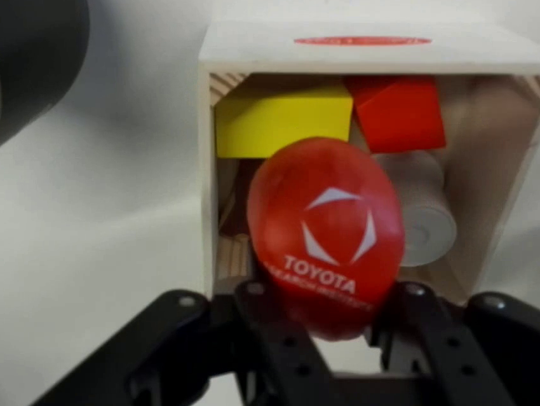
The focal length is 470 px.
[request] Does the red Toyota-printed ball at (326, 225) fit in 3.6 inches of space side to side? Format: JSON
[reply] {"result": true}
[request] Between the orange toy at (396, 109) and the red Toyota-printed ball at (326, 225), what's the distance (inches)? Format: JSON
[reply] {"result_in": 3.4}
[request] How much distance separates the camera from the orange toy at (396, 109) (inches)? Format: JSON
[reply] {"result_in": 7.3}
